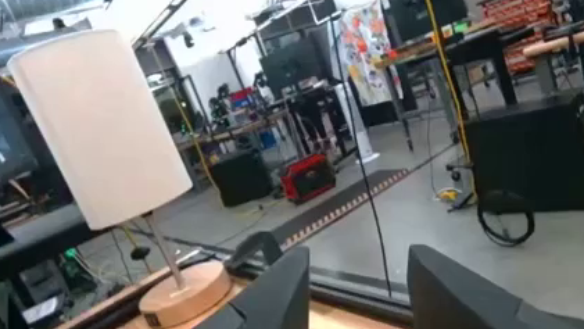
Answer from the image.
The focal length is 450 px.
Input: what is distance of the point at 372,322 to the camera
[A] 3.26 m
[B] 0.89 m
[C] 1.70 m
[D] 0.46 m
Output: [D] 0.46 m
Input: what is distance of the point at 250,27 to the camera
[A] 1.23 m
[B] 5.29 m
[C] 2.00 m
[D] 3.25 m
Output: [B] 5.29 m
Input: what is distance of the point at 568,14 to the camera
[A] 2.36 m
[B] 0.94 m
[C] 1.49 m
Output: [A] 2.36 m
